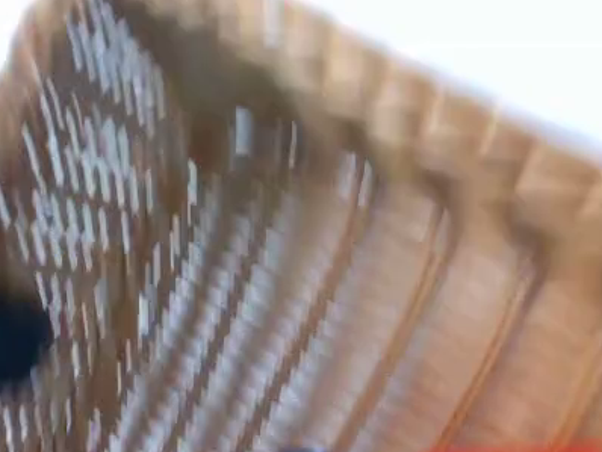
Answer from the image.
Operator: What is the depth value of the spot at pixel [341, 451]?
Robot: 31.3 centimeters
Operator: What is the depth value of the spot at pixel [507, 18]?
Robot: 35.2 centimeters
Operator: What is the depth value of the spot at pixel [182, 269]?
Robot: 34.8 centimeters
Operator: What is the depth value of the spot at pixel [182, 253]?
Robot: 34.9 centimeters
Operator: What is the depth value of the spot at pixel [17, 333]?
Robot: 27.7 centimeters
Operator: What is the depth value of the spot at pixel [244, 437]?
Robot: 33.0 centimeters
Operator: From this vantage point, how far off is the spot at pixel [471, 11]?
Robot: 35.7 centimeters
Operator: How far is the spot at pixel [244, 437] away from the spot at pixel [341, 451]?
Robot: 3.8 centimeters
